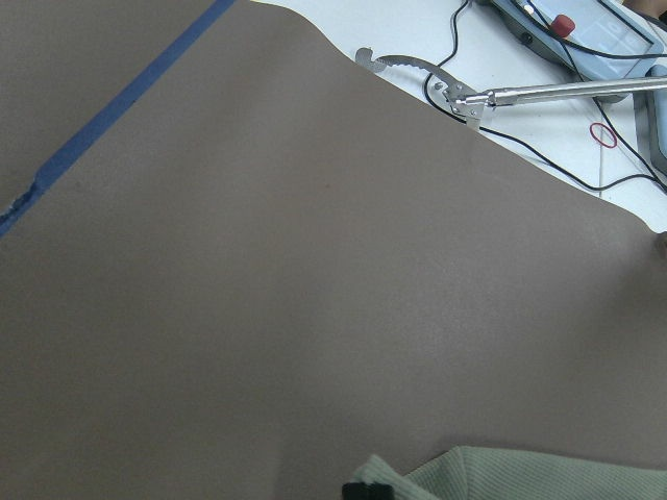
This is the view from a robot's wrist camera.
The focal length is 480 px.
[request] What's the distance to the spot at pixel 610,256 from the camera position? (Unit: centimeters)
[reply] About 34.2 cm.
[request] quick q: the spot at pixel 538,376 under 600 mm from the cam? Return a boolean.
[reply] True
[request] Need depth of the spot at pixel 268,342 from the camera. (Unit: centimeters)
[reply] About 22.7 cm.
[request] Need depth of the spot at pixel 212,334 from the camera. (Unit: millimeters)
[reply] About 220 mm.
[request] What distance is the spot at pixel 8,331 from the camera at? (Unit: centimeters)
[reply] About 19.2 cm.
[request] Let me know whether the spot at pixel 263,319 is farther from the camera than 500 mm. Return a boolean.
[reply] False
